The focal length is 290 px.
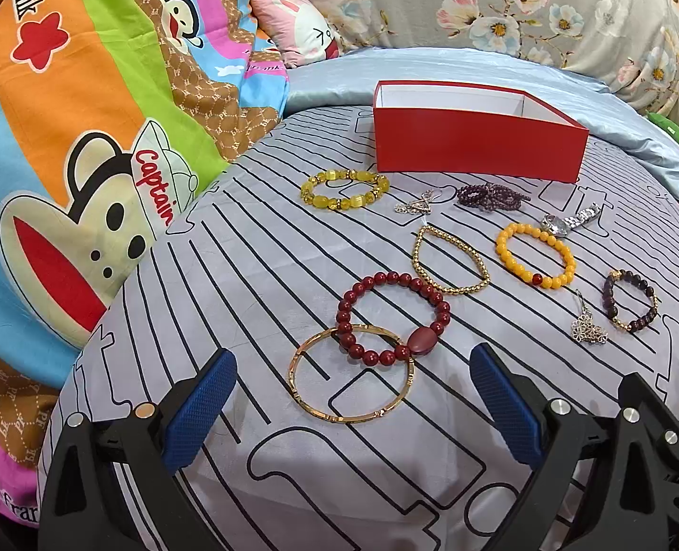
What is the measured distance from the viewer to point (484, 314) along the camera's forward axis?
150 millimetres

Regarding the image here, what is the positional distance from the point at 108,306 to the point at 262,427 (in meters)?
0.186

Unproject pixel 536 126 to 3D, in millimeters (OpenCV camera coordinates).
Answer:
(182, -137, 199)

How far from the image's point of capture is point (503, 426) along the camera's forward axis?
0.253 feet

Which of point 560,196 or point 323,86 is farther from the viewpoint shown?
point 323,86

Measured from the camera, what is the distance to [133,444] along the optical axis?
1.99 inches

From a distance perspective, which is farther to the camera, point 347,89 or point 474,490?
point 347,89

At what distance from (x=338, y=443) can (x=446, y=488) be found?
0.171ft

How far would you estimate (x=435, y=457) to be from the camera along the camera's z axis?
103 millimetres

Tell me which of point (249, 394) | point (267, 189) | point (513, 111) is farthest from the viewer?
point (513, 111)

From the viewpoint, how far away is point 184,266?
0.206 metres

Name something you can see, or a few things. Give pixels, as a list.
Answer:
- gold bangle [351, 374]
- red bead bracelet [393, 318]

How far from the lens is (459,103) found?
0.345 metres

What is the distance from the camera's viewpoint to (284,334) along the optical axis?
159 mm

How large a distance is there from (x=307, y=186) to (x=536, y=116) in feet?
1.085

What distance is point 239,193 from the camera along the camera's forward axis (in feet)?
0.890

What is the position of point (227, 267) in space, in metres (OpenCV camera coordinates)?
(-0.081, -0.005, 0.200)

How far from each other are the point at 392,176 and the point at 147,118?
0.860ft
